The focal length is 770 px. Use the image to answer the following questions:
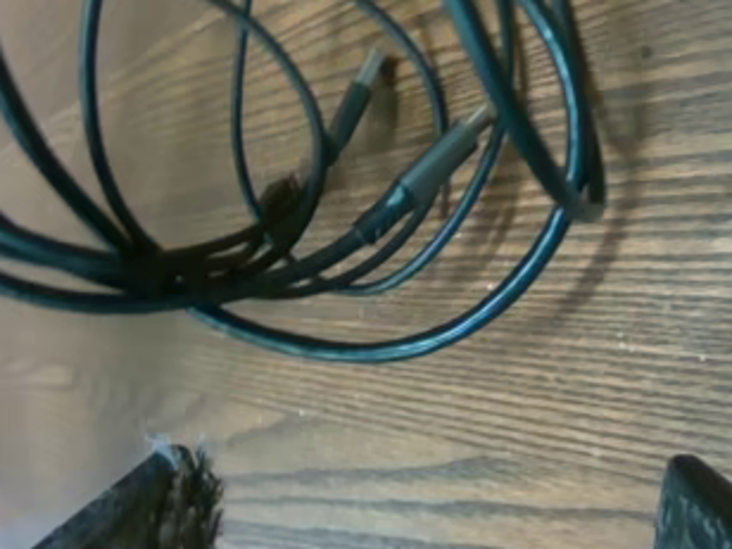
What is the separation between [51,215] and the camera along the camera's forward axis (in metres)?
0.52

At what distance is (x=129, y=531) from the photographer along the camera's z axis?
3.10 inches

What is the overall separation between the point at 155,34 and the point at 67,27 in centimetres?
13.3

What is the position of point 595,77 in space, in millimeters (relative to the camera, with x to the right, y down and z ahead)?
(54, -46, 174)

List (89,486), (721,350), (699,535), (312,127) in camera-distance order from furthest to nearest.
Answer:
(89,486)
(312,127)
(721,350)
(699,535)

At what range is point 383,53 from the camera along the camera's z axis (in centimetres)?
23.5

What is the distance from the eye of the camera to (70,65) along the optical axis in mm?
473

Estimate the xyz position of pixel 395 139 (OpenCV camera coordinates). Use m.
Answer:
(0.010, -0.042, 0.234)

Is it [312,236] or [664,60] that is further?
[312,236]

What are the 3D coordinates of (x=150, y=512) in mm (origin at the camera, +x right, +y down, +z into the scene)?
(-22, 24, 83)

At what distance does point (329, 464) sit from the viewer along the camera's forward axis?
278 mm

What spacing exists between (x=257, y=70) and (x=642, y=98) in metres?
0.17

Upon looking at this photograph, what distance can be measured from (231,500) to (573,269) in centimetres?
21.2

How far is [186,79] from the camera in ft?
1.14

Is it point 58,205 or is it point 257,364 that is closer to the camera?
point 257,364

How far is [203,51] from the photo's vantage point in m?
0.33

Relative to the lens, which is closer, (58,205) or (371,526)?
(371,526)

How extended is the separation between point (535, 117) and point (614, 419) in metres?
0.08

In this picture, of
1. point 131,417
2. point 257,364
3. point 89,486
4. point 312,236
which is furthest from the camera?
point 89,486

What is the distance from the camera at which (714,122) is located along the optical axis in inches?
5.96

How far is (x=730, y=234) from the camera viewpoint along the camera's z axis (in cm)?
15.1

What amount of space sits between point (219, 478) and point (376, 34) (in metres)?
0.21
